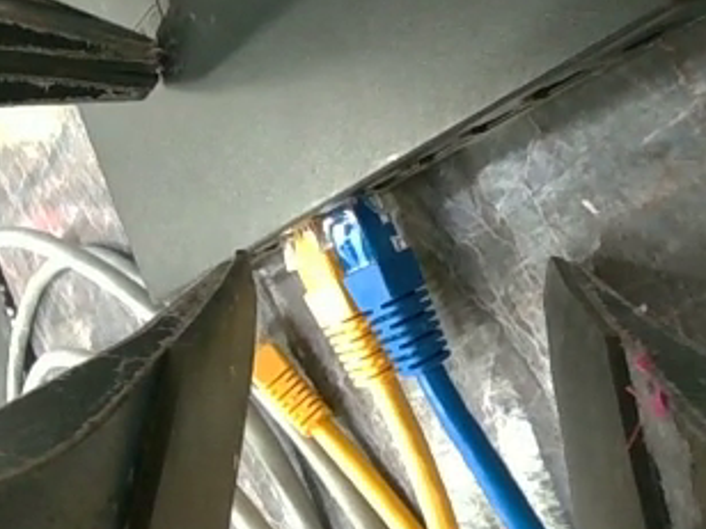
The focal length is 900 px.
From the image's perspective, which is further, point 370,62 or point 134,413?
point 370,62

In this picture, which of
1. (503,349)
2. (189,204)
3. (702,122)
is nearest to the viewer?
(702,122)

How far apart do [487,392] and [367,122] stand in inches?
2.54

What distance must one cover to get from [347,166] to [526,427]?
6.2 centimetres

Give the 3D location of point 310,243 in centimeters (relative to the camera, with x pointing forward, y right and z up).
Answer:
(17.8, -0.8, 0.4)

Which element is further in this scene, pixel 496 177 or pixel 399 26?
pixel 496 177

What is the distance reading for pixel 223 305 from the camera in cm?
12.7

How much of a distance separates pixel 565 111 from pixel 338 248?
54mm

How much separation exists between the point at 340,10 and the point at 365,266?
51 millimetres

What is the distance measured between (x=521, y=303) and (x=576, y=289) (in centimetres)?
3.3

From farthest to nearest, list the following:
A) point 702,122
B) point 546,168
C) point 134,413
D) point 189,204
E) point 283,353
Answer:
1. point 283,353
2. point 189,204
3. point 546,168
4. point 702,122
5. point 134,413

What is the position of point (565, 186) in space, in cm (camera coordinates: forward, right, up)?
(14.6, 3.5, 1.3)

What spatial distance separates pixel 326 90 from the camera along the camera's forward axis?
14.5 cm

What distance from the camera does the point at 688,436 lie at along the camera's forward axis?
8.0 cm

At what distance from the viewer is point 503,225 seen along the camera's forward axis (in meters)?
0.160

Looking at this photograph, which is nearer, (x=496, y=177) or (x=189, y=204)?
(x=496, y=177)

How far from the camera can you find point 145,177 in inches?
8.10

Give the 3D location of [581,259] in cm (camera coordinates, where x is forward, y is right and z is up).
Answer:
(14.8, 3.8, 0.1)

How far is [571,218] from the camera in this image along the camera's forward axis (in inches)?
5.79

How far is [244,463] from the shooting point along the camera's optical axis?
270mm

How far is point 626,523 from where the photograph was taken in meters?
0.099

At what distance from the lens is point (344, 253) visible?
17.2 centimetres

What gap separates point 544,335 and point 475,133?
3.9cm
